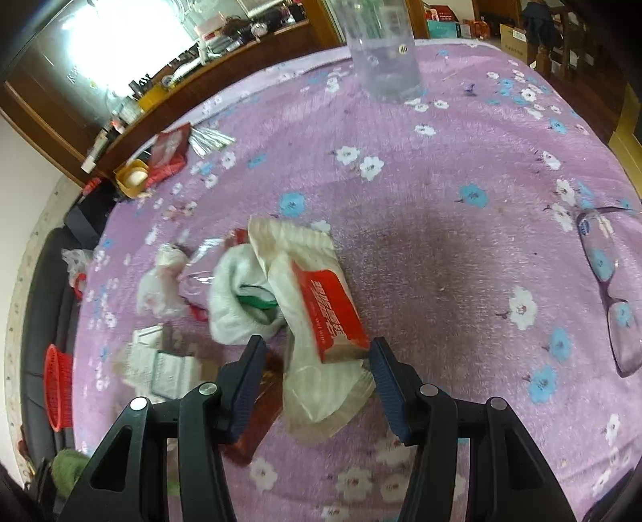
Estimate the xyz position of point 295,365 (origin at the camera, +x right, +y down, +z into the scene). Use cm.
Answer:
(-1.0, 4.3, 11.5)

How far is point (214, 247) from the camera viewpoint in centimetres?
17.7

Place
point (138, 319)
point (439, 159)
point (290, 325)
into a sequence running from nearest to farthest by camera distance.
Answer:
point (290, 325), point (439, 159), point (138, 319)

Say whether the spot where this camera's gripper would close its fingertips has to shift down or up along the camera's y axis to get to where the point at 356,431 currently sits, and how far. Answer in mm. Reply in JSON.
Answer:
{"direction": "down", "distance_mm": 55}

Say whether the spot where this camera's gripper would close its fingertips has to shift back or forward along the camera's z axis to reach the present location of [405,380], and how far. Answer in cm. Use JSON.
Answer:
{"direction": "back", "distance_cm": 4.7}

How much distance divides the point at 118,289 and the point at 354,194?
346 mm

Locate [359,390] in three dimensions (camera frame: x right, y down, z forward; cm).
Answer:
(2.2, 5.9, 11.7)

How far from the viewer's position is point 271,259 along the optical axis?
0.141 m

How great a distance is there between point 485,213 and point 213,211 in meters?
0.260

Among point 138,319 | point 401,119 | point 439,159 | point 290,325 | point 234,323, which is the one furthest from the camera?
point 138,319

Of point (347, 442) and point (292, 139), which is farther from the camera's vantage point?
point (292, 139)

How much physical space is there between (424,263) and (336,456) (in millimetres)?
135

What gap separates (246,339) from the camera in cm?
15.1

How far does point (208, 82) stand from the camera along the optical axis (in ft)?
1.601

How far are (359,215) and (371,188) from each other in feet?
0.091

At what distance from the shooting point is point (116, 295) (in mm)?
274

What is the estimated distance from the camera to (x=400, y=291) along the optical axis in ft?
0.489

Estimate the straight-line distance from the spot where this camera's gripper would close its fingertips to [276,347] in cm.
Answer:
4.5

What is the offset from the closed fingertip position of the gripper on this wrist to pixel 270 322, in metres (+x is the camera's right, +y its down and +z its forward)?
(-0.031, -0.008, 0.024)

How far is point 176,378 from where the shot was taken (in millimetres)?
135

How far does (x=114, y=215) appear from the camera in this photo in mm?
397

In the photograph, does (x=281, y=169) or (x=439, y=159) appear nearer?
(x=439, y=159)

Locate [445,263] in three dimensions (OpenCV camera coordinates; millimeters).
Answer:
(84, -9, 145)

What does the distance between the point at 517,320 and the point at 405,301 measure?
0.255 feet

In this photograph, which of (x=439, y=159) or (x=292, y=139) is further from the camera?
(x=292, y=139)

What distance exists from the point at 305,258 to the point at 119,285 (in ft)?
1.034

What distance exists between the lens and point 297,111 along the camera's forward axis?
0.279 meters
